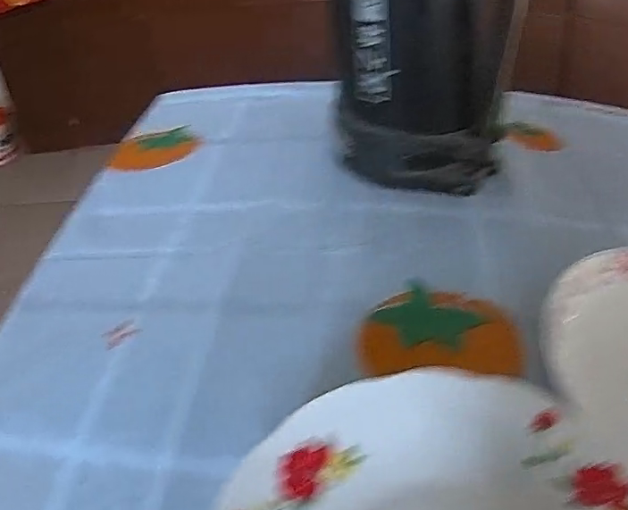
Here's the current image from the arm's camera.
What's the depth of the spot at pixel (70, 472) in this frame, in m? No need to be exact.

roughly 0.24m

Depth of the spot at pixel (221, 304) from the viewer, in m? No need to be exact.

roughly 0.32m

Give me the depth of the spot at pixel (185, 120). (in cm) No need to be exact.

roughly 54cm

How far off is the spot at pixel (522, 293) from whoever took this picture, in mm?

roughly 316mm

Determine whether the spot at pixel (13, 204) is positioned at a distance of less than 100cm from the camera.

no

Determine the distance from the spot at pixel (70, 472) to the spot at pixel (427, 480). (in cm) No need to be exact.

roughly 17cm

